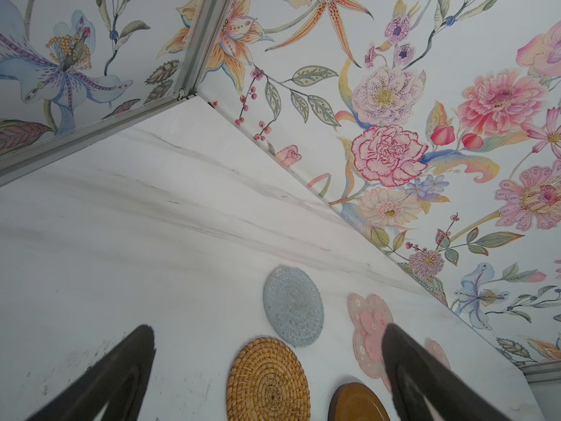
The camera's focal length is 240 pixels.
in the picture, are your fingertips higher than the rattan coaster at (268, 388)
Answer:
Yes.
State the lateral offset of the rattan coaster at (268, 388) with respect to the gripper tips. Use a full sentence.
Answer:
The arm's lateral step to align the jaws with the rattan coaster at (268, 388) is 0.2cm to the right.
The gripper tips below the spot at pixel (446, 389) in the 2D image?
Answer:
No.
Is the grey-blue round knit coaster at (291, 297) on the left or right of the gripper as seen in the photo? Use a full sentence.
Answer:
Relative to my fingers, the grey-blue round knit coaster at (291, 297) is on my right.
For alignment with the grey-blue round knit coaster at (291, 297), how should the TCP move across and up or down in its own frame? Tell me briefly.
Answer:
Shift 3.7cm to the right and 18.3cm down.
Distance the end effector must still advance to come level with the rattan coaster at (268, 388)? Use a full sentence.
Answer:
The approach depth from the fingertips to the rattan coaster at (268, 388) is about 8.8cm.
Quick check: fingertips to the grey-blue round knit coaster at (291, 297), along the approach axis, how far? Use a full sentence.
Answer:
Measured along the approach axis, the fingertips are short of the grey-blue round knit coaster at (291, 297) by 19.4cm.
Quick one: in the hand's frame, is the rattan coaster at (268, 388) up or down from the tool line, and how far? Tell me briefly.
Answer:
You'd move 19.9cm down.
